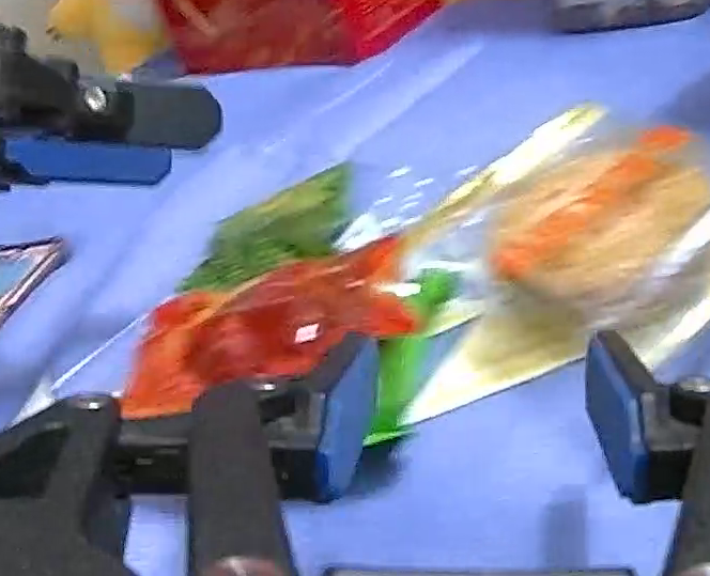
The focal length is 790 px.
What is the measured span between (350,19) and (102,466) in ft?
1.480

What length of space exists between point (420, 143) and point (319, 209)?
0.196ft

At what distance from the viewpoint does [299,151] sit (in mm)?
398

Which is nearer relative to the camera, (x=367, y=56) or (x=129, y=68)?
(x=367, y=56)

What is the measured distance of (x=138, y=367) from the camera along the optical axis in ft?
0.798

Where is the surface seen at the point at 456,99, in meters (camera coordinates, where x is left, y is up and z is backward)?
(-0.049, 0.093, -0.384)

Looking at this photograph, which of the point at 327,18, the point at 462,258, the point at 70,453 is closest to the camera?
the point at 70,453

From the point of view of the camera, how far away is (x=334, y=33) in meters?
0.504

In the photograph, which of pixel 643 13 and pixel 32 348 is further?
pixel 643 13

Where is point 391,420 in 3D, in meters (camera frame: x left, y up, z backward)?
(-0.009, -0.036, -0.217)

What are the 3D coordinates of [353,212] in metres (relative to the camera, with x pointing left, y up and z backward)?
(0.001, 0.031, -0.322)

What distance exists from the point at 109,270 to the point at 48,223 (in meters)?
0.116

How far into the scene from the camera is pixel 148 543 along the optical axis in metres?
0.219

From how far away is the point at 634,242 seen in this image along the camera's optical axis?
199 millimetres

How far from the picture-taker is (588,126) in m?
0.252

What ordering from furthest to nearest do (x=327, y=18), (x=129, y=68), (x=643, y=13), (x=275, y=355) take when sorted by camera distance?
1. (x=129, y=68)
2. (x=327, y=18)
3. (x=643, y=13)
4. (x=275, y=355)

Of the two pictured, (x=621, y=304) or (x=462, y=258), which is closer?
(x=621, y=304)

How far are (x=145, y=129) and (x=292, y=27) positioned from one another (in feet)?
1.116

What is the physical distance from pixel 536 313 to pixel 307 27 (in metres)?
0.353

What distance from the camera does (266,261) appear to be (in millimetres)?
303

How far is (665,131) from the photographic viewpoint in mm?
226

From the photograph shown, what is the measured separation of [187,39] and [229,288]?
0.376m

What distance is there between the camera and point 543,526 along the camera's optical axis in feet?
0.571
